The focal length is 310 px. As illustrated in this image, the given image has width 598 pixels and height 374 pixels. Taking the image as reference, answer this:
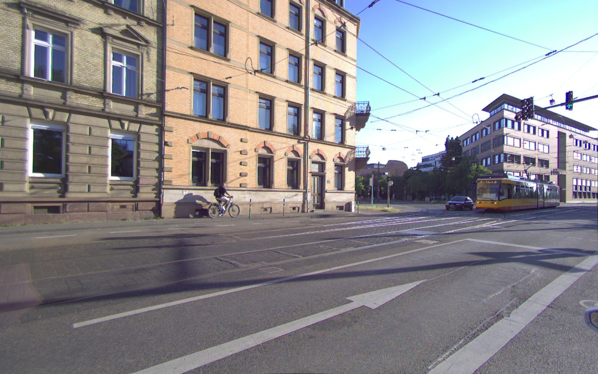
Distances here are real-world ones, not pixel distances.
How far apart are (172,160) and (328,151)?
1168 cm

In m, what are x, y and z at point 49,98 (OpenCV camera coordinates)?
(-9.88, -3.42, 12.07)

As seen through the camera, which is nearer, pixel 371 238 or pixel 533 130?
pixel 371 238

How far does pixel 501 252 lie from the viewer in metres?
7.65

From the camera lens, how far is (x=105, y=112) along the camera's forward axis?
520 inches

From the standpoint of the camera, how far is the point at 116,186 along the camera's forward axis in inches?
540

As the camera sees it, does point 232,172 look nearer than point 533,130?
Yes

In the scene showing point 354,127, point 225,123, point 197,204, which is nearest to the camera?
point 197,204

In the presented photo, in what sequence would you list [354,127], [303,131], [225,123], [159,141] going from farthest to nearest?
[354,127] → [303,131] → [225,123] → [159,141]

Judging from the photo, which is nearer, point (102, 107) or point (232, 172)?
point (102, 107)

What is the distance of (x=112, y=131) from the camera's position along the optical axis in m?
13.8

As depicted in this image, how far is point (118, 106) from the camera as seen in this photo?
13.7 metres

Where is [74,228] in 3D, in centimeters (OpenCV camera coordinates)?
(-831, 139, 1126)

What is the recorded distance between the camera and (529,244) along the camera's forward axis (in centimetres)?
891

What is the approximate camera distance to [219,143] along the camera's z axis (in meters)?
17.0

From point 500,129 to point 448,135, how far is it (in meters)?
11.9

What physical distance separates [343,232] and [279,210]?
9482mm

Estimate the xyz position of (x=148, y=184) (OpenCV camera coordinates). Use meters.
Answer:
(-7.24, -0.22, 14.56)

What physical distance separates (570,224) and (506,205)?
45.2 feet

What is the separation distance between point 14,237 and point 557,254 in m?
14.9

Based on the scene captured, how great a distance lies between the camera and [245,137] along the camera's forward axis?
59.0 feet

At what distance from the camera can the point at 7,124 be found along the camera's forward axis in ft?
37.0

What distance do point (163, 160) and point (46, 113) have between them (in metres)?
4.63
